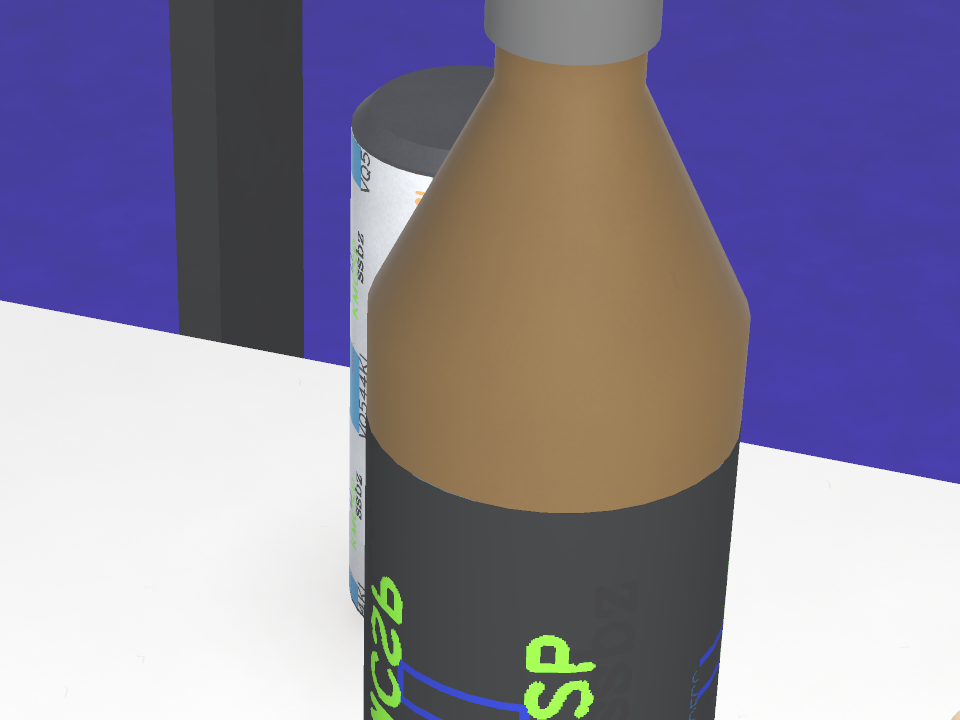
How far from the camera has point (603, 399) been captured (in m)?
0.456

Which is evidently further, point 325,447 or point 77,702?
point 325,447

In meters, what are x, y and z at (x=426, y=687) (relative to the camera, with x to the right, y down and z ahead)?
(-0.010, 0.060, 0.495)

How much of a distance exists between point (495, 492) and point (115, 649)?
0.679 ft

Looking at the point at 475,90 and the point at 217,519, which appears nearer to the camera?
the point at 475,90

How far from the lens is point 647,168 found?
45.8 centimetres

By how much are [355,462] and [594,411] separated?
0.616 ft

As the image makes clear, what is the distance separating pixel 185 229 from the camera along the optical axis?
1740 millimetres

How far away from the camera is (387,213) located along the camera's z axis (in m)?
0.592

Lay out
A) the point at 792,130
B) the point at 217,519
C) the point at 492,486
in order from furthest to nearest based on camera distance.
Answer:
the point at 792,130, the point at 217,519, the point at 492,486

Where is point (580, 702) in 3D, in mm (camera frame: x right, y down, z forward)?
(18, 62, 488)

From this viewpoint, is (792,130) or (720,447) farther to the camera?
(792,130)

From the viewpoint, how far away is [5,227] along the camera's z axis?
2489mm

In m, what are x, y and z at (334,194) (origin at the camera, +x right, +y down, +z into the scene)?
(-0.138, -0.157, 2.566)

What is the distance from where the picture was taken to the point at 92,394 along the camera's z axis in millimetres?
748

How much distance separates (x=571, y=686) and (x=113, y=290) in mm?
1941

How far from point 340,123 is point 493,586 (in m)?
2.246

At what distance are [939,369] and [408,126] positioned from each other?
1772 mm

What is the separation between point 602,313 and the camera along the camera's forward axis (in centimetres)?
45.5

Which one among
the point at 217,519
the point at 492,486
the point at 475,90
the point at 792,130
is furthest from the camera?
the point at 792,130

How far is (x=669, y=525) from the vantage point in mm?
475

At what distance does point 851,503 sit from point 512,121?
0.283m

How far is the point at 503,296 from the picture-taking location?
17.94 inches
